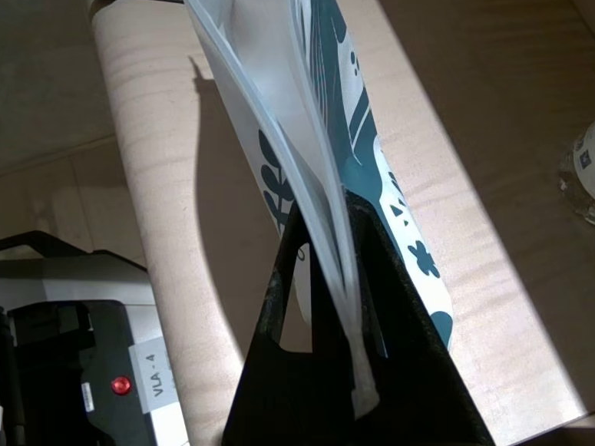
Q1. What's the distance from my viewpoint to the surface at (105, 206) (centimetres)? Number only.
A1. 109.8

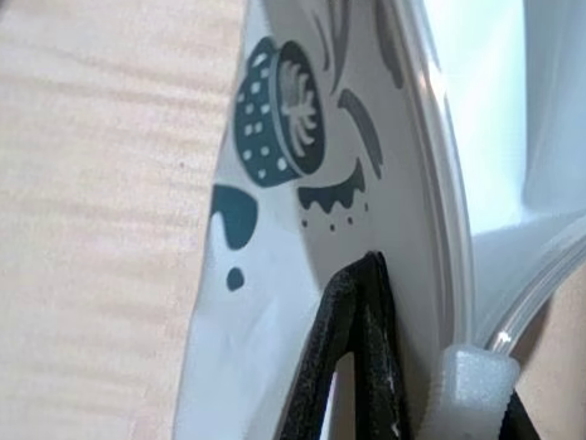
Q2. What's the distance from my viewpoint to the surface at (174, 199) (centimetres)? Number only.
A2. 23.8

